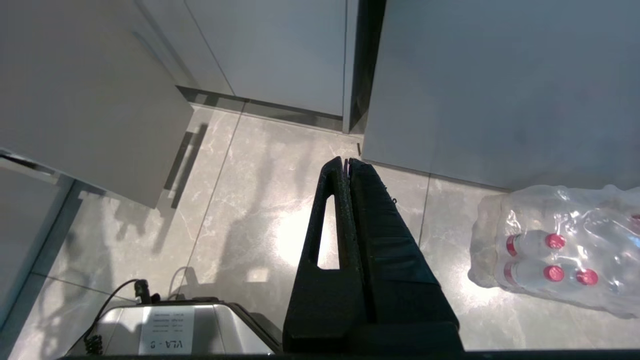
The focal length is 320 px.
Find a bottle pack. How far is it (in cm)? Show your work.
Pixel: (559, 250)
Opposite edges: (554, 186), (554, 300)
Size in pixels = 300 − 186 = 114 px
Physical size ≈ 25.2 cm
Distance = focal length × physical size / size in pixels = 320 × 25.2 / 114 = 70.7 cm
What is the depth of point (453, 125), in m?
0.647
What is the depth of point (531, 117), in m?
0.558
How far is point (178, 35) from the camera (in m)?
0.724
